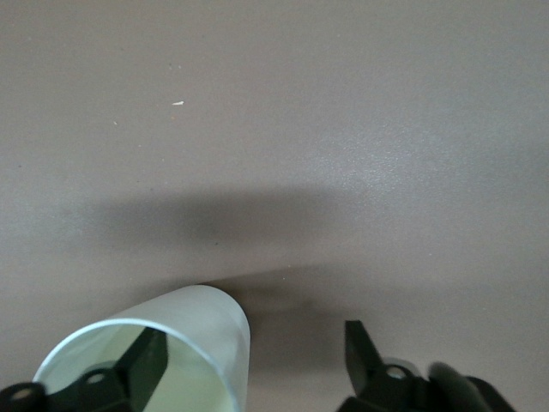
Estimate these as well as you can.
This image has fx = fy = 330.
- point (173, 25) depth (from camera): 19 cm.
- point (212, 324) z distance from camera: 13 cm.
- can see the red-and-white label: No.
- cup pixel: (201, 321)
